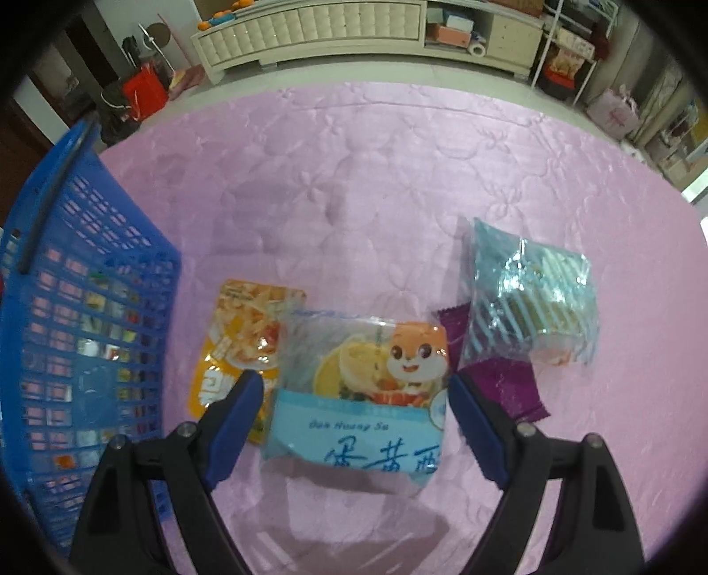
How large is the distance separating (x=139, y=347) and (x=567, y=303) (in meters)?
0.237

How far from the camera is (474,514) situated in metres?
0.110

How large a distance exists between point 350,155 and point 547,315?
16.8cm

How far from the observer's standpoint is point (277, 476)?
0.412ft

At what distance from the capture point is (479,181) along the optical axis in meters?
0.170

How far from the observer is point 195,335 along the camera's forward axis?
152 millimetres

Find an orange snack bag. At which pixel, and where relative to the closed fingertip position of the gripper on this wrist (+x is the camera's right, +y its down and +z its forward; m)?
[240,336], offset (-0.068, -0.016, 0.016)

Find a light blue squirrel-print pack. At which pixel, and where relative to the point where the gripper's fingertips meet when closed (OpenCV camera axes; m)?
(363,389), offset (0.002, 0.000, -0.023)

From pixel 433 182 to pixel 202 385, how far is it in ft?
0.653

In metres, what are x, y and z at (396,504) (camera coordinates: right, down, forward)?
(0.022, 0.113, 0.117)

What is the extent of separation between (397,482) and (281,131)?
0.274 meters

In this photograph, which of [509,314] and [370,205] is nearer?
[509,314]

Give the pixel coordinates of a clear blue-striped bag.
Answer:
[526,300]

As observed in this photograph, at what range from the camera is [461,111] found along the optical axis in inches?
7.68

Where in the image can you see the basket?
(89,310)

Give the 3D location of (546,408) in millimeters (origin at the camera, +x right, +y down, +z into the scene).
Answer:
(115, 65, 124)

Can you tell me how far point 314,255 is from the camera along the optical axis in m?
0.161

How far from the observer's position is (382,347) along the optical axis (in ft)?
0.356

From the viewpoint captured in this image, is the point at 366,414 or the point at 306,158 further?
the point at 306,158

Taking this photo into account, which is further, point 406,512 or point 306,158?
point 306,158

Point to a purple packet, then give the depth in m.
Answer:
(500, 380), 0.125 m

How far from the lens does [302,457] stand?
0.100 m

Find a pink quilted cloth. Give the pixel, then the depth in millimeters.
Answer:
(354,177), 176 millimeters
